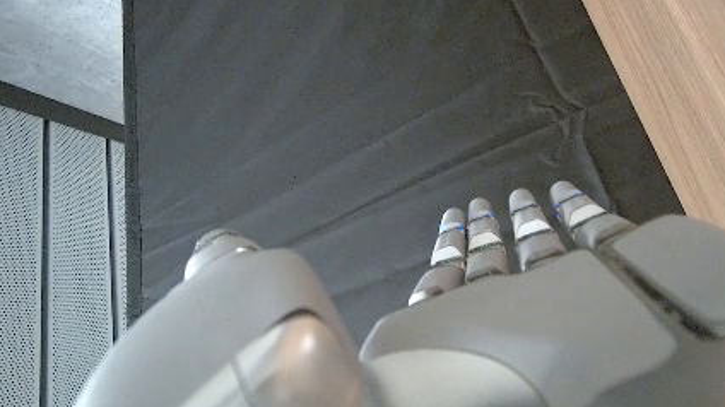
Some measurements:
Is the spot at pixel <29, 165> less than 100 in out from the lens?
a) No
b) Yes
b) Yes
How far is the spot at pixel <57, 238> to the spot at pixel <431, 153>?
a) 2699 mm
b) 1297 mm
b) 1297 mm
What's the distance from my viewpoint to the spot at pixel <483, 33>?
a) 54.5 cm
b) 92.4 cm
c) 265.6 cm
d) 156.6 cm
a) 54.5 cm
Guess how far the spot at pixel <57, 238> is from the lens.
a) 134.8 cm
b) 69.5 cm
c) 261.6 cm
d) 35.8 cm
a) 134.8 cm
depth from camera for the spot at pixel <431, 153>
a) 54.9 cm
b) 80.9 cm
a) 54.9 cm
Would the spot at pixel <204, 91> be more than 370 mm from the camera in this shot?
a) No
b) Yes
b) Yes
